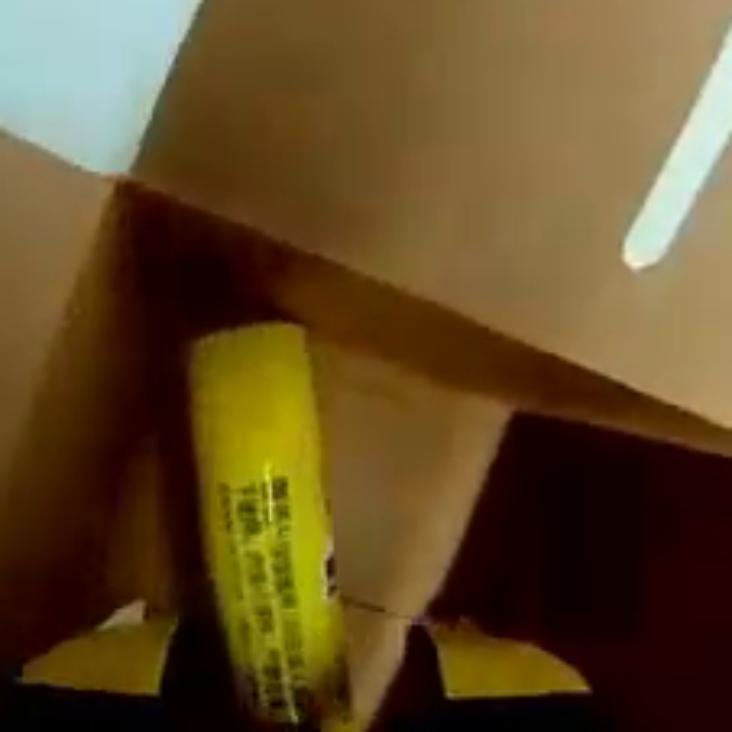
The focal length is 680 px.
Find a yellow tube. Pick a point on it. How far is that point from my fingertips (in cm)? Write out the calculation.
Where the fingertips would meet: at (356, 583), depth ≈ 12.8 cm
Yellow tube: at (263, 536), depth ≈ 10.6 cm
Forward = object depth - fingertip depth = 10.6 - 12.8 = -2.2 cm
Right of the fingertips ≈ -1.7 cm
Down from the fingertips ≈ -1.8 cm
Distance = sqrt(forward^2 + right^2 + down^2) = sqrt((-2.2)^2 + (-1.7)^2 + (-1.8)^2) = 3.3 cm
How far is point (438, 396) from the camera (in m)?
0.139
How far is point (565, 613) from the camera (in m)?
0.118
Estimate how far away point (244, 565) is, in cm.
10.6
